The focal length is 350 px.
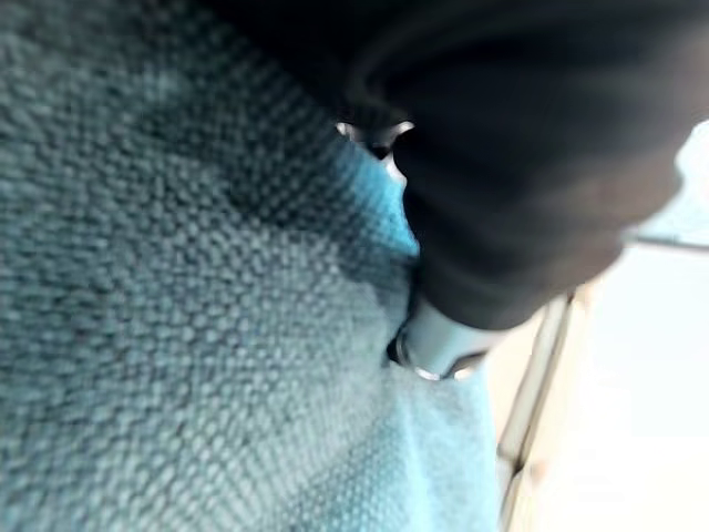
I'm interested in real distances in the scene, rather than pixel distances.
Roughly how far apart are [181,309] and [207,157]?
0.029 metres

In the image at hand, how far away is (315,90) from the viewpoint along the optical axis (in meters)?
0.073

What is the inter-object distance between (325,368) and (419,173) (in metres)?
0.051

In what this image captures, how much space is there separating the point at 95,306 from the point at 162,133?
0.032m

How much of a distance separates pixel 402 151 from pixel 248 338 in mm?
49

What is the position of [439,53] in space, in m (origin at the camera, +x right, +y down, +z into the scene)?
(0.011, -0.033, 0.050)

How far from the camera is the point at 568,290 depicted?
6.8 cm

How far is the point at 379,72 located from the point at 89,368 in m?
0.069

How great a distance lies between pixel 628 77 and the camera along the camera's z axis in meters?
0.042

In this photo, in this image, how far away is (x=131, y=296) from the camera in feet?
0.201

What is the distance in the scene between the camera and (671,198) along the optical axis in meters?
0.054

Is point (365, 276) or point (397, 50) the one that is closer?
point (397, 50)

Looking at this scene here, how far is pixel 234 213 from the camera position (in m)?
0.070

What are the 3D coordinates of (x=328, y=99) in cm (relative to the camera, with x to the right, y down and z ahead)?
(-0.7, -4.0, 7.4)

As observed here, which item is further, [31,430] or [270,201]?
[270,201]

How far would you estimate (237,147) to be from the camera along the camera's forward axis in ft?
0.227

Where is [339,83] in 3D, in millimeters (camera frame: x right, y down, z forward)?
(-4, -39, 67)

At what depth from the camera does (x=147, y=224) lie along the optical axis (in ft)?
0.203

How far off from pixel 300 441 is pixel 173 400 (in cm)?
3.5

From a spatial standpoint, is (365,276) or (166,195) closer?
(166,195)

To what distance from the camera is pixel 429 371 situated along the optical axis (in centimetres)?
9.3
